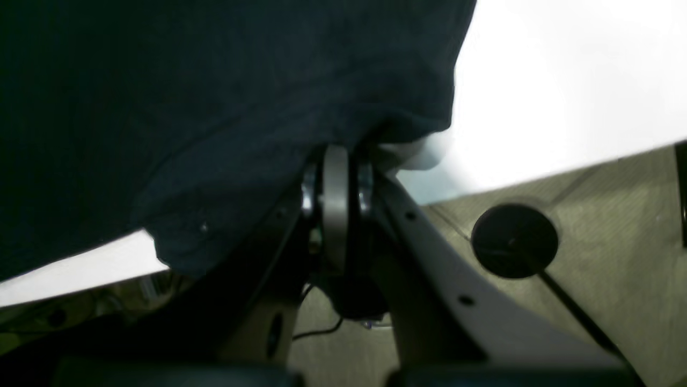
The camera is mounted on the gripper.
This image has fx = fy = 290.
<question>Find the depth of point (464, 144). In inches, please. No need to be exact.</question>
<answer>Approx. 6 inches</answer>
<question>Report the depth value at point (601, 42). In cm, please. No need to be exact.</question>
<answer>Approx. 12 centimetres</answer>
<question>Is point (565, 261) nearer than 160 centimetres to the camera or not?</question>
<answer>Yep</answer>
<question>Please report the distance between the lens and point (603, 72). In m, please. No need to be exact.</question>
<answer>Approx. 0.13 metres</answer>
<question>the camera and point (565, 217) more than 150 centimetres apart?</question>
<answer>Nope</answer>
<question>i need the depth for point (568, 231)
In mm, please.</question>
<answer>Approx. 797 millimetres</answer>
